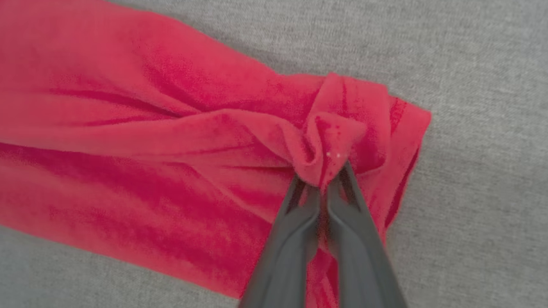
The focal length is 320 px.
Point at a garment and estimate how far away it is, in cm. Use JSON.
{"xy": [97, 97], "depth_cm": 13.7}
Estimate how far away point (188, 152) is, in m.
0.126
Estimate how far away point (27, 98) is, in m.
0.142
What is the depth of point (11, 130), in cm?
13.9
